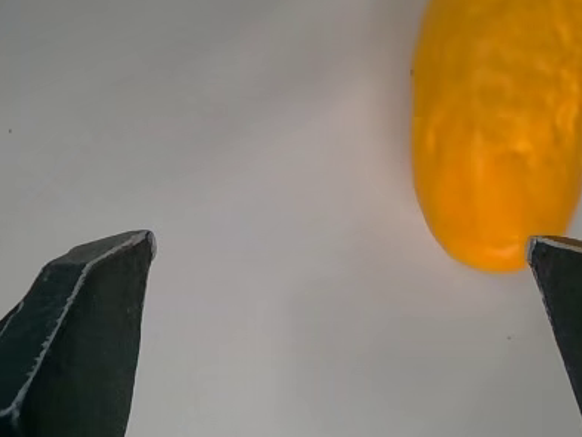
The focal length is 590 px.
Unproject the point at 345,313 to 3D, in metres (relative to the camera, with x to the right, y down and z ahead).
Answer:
(0.016, 0.028, 0.175)

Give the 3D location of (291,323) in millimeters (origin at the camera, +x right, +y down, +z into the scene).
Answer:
(0, 30, 172)

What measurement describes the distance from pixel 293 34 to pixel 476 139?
6.5 centimetres

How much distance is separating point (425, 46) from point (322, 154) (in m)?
0.046

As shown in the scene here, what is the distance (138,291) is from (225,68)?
104 millimetres

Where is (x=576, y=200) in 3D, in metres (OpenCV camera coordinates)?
(0.084, -0.005, 0.171)

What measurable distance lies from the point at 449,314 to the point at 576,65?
0.081 meters

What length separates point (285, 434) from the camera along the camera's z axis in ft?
0.545

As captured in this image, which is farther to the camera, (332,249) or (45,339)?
(332,249)

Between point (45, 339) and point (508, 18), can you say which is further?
point (508, 18)

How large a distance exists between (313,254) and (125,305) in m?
0.094

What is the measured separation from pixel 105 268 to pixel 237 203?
0.316 feet

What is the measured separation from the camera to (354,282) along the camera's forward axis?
0.176 metres

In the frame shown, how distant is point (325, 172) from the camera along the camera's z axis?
0.178 metres

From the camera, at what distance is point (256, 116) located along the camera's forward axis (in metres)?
0.178

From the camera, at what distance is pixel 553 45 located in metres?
0.160

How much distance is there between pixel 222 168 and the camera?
0.577ft

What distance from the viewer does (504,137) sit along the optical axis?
158 mm

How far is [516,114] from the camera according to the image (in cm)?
15.8

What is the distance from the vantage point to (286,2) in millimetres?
182
